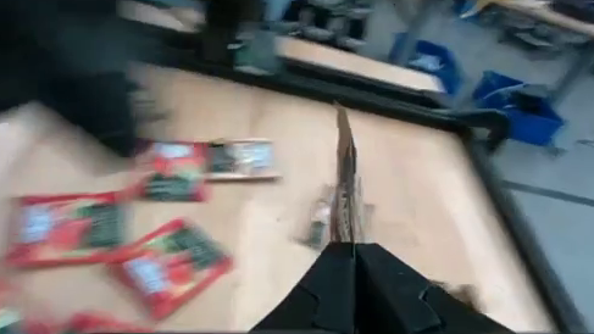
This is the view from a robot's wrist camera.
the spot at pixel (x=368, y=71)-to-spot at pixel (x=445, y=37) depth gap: 2.76 meters
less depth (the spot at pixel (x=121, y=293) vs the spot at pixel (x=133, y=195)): the spot at pixel (x=121, y=293)
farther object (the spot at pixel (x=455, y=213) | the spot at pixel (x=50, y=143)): the spot at pixel (x=455, y=213)
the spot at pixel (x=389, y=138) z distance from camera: 0.52 meters
